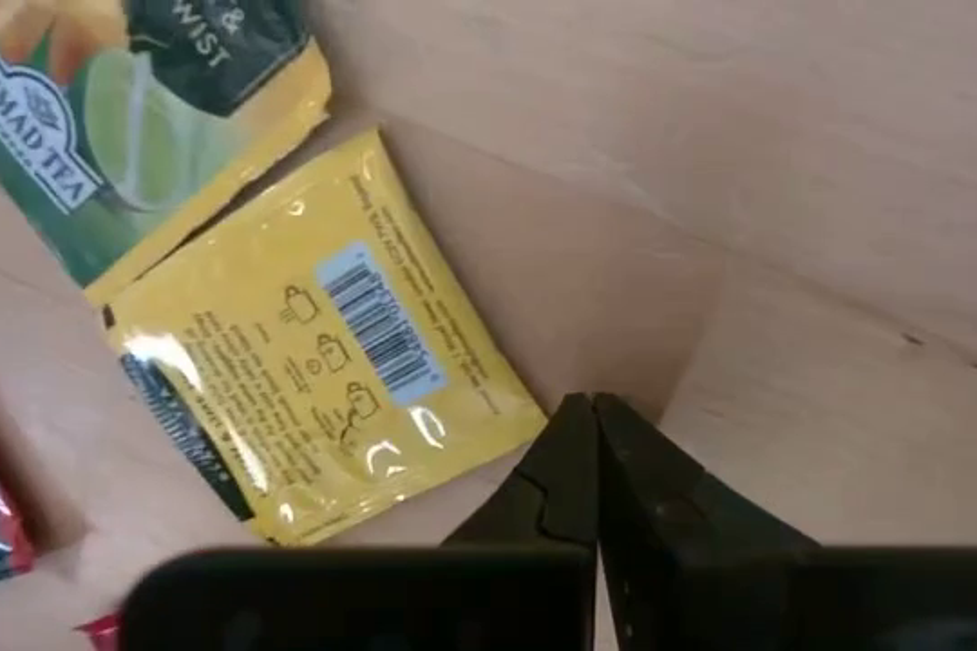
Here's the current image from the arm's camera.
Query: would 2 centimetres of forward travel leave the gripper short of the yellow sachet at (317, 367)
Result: No
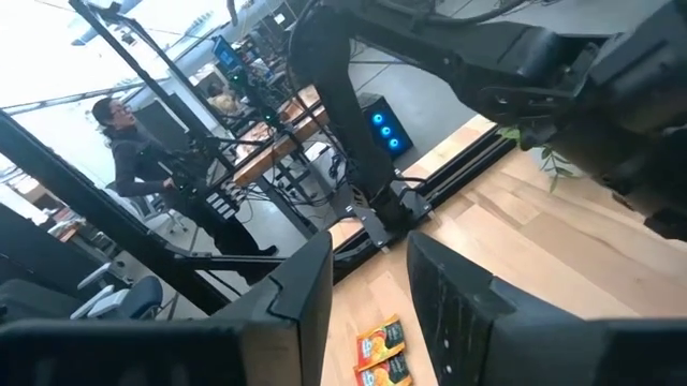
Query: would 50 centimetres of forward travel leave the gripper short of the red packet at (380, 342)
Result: No
